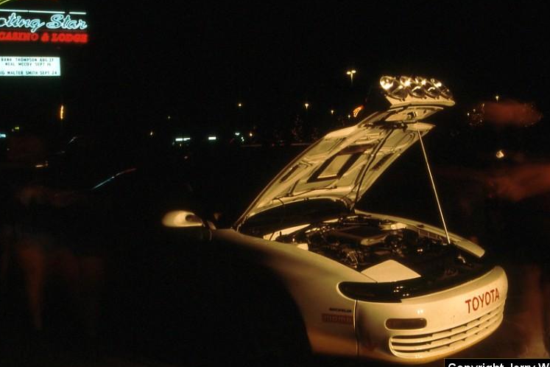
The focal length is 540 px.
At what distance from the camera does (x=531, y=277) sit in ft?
13.0

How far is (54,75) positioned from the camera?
1219 inches

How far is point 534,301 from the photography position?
13.0ft

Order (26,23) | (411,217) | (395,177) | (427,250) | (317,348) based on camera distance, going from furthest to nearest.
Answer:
1. (26,23)
2. (395,177)
3. (411,217)
4. (427,250)
5. (317,348)

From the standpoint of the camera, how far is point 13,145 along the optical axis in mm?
4821

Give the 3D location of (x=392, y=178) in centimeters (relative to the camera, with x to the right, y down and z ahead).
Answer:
(355, -14, 1629)

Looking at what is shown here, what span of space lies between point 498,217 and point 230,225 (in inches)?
82.4

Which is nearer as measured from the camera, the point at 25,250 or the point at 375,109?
the point at 375,109

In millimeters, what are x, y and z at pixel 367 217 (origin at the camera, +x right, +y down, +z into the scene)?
(843, 307, 4923)

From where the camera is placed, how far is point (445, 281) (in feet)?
11.7

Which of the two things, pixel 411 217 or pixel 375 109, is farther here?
pixel 411 217

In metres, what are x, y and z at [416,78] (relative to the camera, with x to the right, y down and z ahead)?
(1.02, -0.76, 3.89)

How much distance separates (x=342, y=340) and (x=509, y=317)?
7.37 ft

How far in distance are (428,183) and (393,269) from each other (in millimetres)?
10654

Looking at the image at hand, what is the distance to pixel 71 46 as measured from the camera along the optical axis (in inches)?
1255

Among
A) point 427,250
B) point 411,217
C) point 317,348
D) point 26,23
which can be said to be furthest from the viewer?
point 26,23

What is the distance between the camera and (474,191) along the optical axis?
7.17m

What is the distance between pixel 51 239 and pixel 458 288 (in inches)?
137

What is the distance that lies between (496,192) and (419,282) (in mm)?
1193

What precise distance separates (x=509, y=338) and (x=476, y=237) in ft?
9.25

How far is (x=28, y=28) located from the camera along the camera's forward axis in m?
30.0

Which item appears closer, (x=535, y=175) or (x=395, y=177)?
(x=535, y=175)

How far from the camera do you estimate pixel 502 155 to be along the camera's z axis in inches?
165
